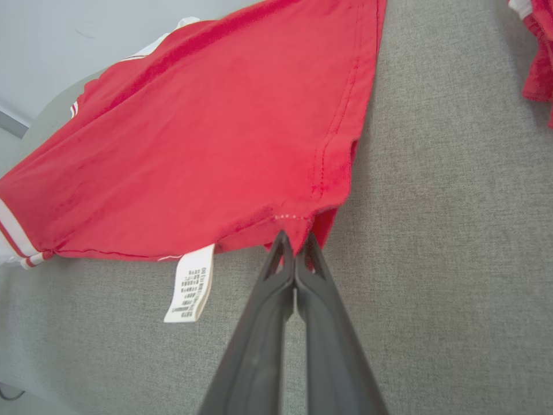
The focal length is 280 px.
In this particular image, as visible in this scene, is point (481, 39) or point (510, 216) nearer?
point (510, 216)

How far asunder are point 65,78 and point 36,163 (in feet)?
2.019

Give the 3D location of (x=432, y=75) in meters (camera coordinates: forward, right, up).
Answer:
(0.175, 0.103, 0.088)

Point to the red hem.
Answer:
[305,221]

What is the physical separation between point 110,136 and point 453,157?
12.46 inches

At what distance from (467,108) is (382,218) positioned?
0.278 ft

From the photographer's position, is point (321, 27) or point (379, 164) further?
point (321, 27)

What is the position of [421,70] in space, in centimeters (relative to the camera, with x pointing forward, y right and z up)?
(18.0, 9.8, 9.3)

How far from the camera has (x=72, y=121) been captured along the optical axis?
352mm

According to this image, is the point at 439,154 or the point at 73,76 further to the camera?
the point at 73,76

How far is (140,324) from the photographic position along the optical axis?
220mm

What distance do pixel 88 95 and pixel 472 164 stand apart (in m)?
0.451

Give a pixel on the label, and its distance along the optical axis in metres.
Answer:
[190,286], 0.125 metres

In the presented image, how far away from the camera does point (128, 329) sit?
22.5 centimetres

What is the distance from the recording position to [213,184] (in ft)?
0.715

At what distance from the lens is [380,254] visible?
15.2 centimetres

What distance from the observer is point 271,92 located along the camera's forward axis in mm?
230

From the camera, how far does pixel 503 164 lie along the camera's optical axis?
0.448 feet

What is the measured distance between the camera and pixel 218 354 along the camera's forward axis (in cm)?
18.4
